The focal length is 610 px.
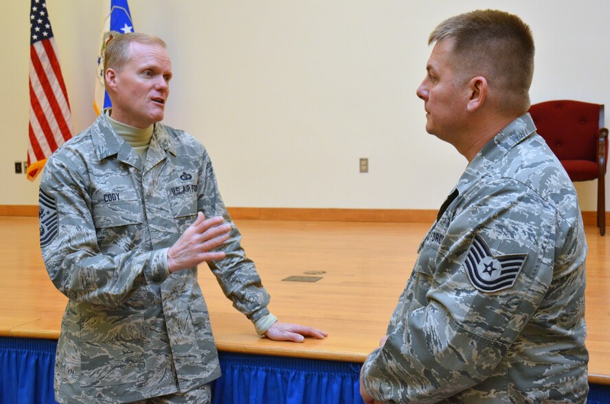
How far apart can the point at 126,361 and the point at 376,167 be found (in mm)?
4131

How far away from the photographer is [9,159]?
6902 mm

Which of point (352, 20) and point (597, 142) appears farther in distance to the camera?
point (352, 20)

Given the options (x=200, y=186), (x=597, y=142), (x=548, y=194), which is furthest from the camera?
(x=597, y=142)

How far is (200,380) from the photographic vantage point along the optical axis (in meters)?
1.82

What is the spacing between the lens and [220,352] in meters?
2.04

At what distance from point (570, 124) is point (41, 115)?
4911mm

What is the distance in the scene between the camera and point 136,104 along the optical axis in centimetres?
175

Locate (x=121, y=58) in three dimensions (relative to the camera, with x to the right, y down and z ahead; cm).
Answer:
(-54, -42, 179)

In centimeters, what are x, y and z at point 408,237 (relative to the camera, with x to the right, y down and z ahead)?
(78, 27, 460)

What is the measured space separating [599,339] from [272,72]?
4.41 metres

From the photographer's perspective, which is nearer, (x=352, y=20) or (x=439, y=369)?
(x=439, y=369)

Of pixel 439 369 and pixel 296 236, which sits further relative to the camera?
pixel 296 236

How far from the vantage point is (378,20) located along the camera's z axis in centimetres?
547

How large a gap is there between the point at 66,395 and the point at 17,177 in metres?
5.84

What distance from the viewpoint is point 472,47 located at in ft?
3.55

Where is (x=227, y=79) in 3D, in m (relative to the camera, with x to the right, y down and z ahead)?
(-0.76, -1.21, 6.01)

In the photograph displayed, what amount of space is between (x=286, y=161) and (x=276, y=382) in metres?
4.00

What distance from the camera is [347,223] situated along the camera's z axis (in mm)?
5605

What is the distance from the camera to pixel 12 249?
441cm

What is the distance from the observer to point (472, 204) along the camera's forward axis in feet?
3.27

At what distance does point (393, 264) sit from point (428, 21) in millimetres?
2720

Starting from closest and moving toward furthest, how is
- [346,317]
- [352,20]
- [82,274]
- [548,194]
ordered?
[548,194] < [82,274] < [346,317] < [352,20]
